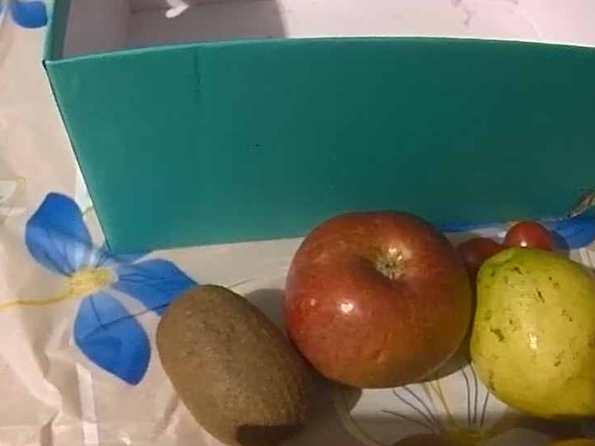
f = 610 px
Prompt: Quick one: tapping the red apple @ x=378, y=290 to move it nearer the cherry tomato @ x=537, y=230. left or right side, as seen in the image?
Response: left

Prompt: Ranked by vertical place in the image, with rank 1 nearest the top edge, which of the yellow fruit @ x=546, y=334 or the cherry tomato @ x=537, y=230 has the lower-numbered rank?
Response: the cherry tomato

Prompt: Suppose a calibration error shifted a marker from the cherry tomato @ x=537, y=230 to the red apple. In which direction is the shift, right or left?
Response: left

